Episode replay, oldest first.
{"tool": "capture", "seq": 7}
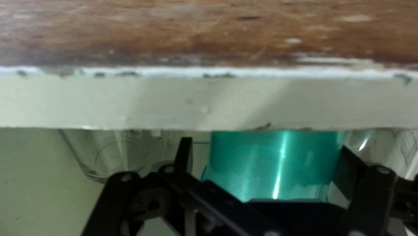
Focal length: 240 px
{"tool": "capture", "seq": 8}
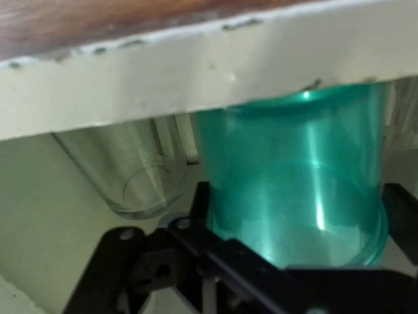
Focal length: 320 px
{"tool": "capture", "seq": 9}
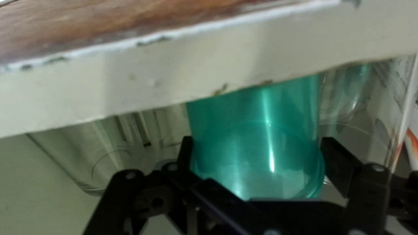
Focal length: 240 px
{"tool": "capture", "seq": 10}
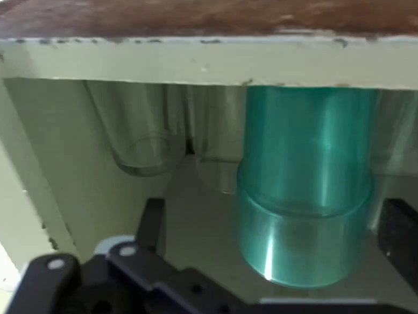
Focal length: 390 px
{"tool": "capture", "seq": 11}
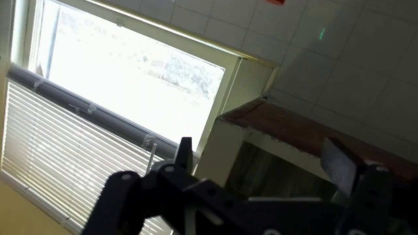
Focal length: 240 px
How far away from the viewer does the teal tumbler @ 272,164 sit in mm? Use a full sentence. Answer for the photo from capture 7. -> The estimated depth of the teal tumbler @ 272,164 from the camera is 134mm.
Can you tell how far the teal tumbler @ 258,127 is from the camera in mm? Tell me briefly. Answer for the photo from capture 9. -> Measured from the camera, the teal tumbler @ 258,127 is 131mm away.
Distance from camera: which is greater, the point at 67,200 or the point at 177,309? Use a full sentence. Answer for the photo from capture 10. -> Out of the point at 67,200 and the point at 177,309, the one further from the camera is the point at 67,200.
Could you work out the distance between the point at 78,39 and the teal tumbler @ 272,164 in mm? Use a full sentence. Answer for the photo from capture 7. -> The distance of the point at 78,39 from the teal tumbler @ 272,164 is about 109mm.
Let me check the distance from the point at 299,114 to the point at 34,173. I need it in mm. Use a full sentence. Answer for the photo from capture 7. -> The point at 34,173 lies at a distance from the point at 299,114 of about 198mm.
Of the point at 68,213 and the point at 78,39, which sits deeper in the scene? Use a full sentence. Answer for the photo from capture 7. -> For the point at 68,213 versus the point at 78,39, the deeper object is the point at 68,213.
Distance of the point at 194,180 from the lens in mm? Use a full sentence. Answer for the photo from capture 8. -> From the look of it, the point at 194,180 is 277mm from the camera.
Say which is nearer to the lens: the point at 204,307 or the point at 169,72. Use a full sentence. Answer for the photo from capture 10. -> In the comparison between the point at 204,307 and the point at 169,72, the closer to the camera is the point at 204,307.
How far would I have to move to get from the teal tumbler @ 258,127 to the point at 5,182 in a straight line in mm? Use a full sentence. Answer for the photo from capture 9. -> The distance separating the teal tumbler @ 258,127 and the point at 5,182 is roughly 173mm.
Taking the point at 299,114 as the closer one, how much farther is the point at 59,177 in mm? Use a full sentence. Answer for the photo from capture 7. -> The range offset of the point at 59,177 beyond the point at 299,114 is 135mm.
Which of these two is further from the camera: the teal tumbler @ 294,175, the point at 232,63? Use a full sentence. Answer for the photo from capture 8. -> From the camera's viewpoint, the farther of the teal tumbler @ 294,175 and the point at 232,63 is the teal tumbler @ 294,175.
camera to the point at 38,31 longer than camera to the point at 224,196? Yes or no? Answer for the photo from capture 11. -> yes
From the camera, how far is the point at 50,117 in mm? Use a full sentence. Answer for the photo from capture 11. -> Looking through the camera, the point at 50,117 is about 900mm away.
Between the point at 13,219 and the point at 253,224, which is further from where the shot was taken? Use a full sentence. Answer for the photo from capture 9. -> Seen from the camera, of the point at 253,224 and the point at 13,219 the further one is the point at 13,219.
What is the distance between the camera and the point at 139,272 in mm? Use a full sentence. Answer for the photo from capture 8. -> From the look of it, the point at 139,272 is 108mm from the camera.
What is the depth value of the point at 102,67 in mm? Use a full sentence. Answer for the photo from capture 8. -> The distance between the lens and the point at 102,67 is 80mm.
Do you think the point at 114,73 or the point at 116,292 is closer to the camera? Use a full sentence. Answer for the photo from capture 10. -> The point at 114,73 and the point at 116,292 differ in depth, and the closer of them is the point at 116,292.
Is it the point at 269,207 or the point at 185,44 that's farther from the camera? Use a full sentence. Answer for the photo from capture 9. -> Checking the point at 269,207 against the point at 185,44, the farther from the camera turns out to be the point at 269,207.
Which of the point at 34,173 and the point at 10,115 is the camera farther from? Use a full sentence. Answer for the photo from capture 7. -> Given the point at 34,173 and the point at 10,115, the farther one from the lens is the point at 34,173.
